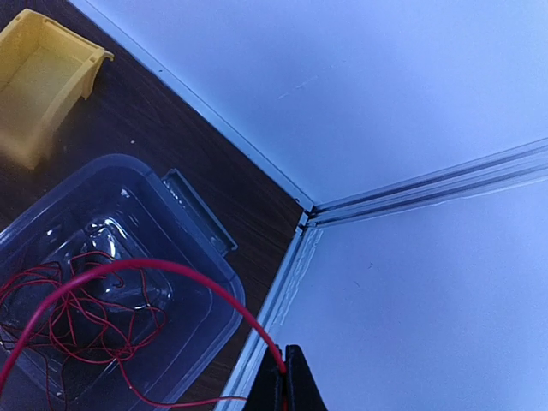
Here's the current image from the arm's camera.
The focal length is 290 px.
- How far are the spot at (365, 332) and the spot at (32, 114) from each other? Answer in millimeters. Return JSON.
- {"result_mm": 468}
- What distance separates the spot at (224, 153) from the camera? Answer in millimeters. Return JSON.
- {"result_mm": 406}
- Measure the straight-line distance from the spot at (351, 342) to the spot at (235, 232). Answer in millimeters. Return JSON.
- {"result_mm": 208}
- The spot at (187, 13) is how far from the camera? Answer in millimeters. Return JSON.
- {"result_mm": 299}
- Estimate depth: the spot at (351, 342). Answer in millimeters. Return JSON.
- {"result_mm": 312}
